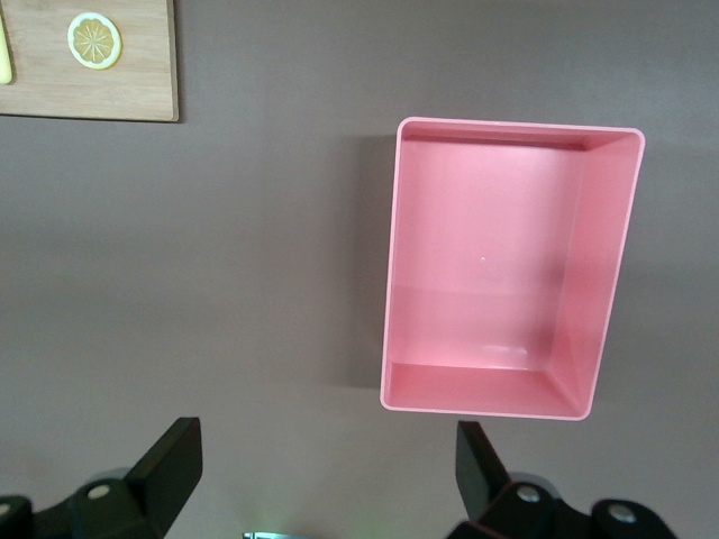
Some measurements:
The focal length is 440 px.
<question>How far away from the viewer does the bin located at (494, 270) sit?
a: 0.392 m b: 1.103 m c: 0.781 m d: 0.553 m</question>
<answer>d: 0.553 m</answer>
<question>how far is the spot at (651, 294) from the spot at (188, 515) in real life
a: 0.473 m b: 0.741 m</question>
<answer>b: 0.741 m</answer>
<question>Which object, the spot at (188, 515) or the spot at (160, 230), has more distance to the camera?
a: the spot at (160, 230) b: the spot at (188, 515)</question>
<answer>b: the spot at (188, 515)</answer>
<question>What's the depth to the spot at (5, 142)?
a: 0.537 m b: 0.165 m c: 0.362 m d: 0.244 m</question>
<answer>a: 0.537 m</answer>
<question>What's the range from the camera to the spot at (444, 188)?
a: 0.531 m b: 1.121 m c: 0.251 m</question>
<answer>a: 0.531 m</answer>
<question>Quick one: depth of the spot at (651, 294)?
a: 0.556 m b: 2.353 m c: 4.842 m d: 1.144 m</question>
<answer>a: 0.556 m</answer>
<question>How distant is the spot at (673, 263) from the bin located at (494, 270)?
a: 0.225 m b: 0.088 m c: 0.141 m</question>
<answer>a: 0.225 m</answer>
